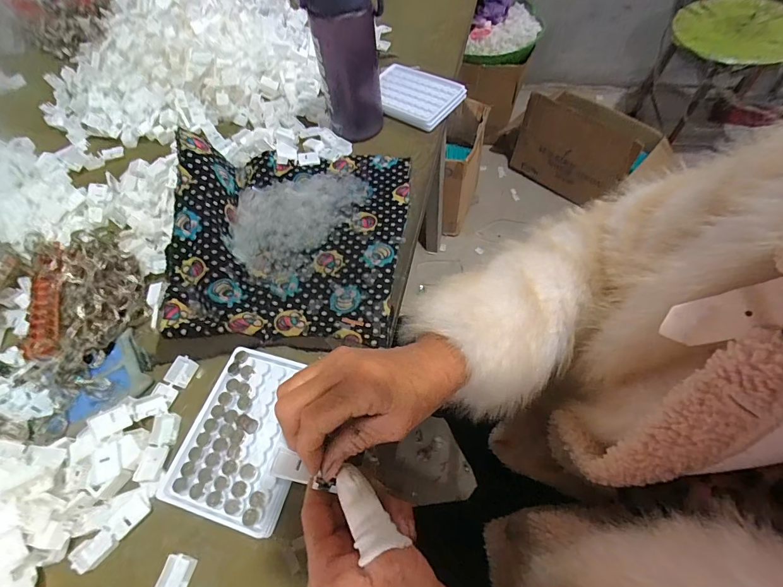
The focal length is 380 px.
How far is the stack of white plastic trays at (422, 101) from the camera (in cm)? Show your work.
Edge pixels: (379, 74), (463, 101)
True span ≈ 12.9 cm
Span in pixels = √((463 − 379)² + (101 − 74)²) = 88 px
Distance from the camera = focal length × true span ÷ span in pixels = 380 × 12.9 ÷ 88 = 55.7 cm
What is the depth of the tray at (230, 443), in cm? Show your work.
Edge pixels: (275, 355), (209, 520)
True span ≈ 14.7 cm
Span in pixels = √((275 − 209)² + (520 − 355)²) = 178 px
Distance from the camera = focal length × true span ÷ span in pixels = 380 × 14.7 ÷ 178 = 31.4 cm
